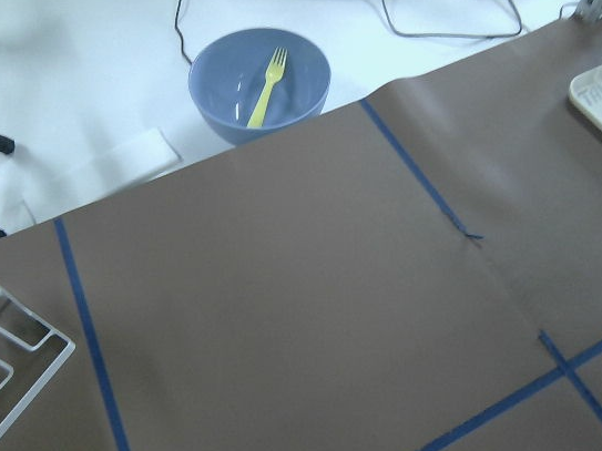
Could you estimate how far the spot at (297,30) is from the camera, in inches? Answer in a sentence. In camera coordinates, the spot at (297,30) has a depth of 38.6 in.
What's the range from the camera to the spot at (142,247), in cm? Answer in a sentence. Along the camera's viewing axis, the spot at (142,247) is 58.6 cm out.
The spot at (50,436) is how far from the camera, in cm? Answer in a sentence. The spot at (50,436) lies at roughly 46.8 cm from the camera.
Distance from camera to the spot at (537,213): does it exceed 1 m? No
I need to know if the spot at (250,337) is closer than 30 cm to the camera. No
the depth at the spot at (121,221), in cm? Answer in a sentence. Looking through the camera, the spot at (121,221) is about 60.8 cm away.
